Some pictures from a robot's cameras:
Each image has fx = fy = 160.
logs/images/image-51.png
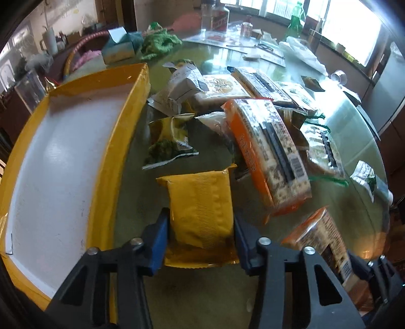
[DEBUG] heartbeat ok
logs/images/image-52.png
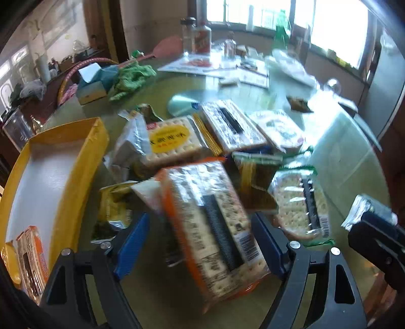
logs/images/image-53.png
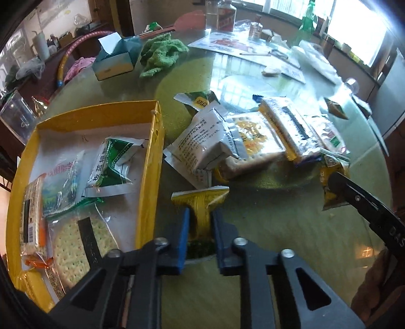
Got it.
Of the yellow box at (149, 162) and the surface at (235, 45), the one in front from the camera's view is the yellow box at (149, 162).
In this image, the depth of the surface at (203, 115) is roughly one hundred forty-five millimetres.
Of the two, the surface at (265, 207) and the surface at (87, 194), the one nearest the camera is the surface at (87, 194).
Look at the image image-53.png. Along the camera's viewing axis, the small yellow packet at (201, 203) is one hundred twenty-two millimetres out.
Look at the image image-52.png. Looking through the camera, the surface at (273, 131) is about one hundred ninety millimetres away.
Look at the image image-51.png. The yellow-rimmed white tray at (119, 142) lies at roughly one hundred twenty-three millimetres from the camera.
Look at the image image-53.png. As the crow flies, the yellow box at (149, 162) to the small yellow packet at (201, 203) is fifty-two millimetres.
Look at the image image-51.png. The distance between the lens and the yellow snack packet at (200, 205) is one hundred four millimetres.
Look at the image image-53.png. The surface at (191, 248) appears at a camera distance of one hundred ten millimetres.
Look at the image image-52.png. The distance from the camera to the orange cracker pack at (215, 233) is one hundred two millimetres.
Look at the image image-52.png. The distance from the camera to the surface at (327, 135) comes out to two hundred fifty-six millimetres.
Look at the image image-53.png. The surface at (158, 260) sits sixty-four millimetres from the camera.
